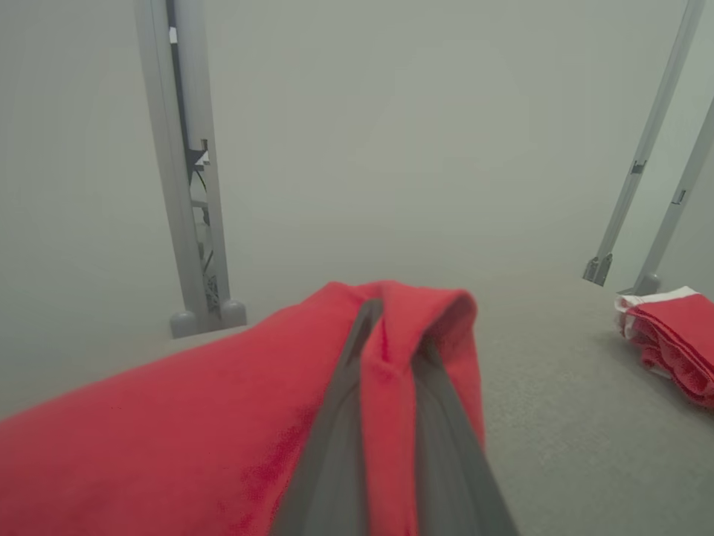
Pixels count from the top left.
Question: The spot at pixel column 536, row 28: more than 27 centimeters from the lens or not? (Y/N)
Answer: Y.

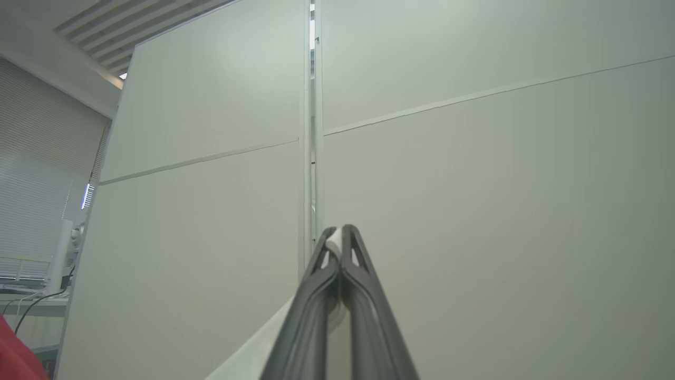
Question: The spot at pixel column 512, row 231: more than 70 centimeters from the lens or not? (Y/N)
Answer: N.

